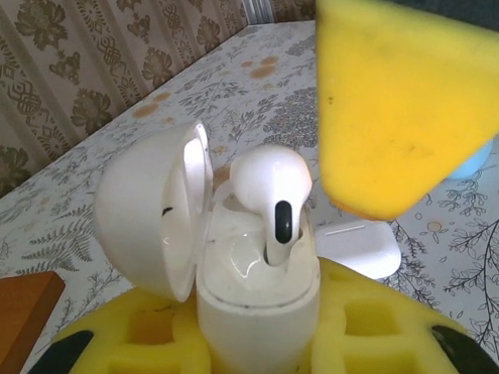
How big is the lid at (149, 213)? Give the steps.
Actual span ≈ 2.8 cm
Edges: (135, 286), (165, 130)
Apparent span = √((165 - 135)² + (286 - 130)²) = 159 px
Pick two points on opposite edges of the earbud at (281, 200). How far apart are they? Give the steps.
Actual span ≈ 1.9 cm
Edges: (255, 148), (298, 235)
Apparent span = √((298 - 255)² + (235 - 148)²) = 97 px
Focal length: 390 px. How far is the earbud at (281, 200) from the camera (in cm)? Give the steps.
Depth = focal length × actual span / apparent span = 390 × 1.9 / 97 = 7.6 cm
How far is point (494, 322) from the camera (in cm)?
20.6
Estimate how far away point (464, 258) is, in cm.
24.2
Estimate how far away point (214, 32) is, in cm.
76.3
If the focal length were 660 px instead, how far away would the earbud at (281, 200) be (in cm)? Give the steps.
Depth = focal length × actual span / apparent span = 660 × 1.9 / 97 = 12.9 cm
